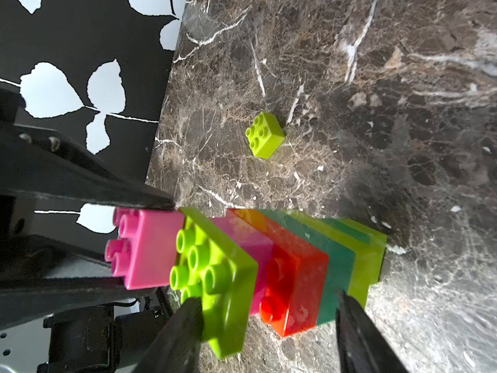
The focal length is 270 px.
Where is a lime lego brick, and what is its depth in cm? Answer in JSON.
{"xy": [263, 134], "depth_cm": 26.2}
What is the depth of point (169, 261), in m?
0.13
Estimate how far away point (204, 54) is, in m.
0.46
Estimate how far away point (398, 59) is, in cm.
19.1
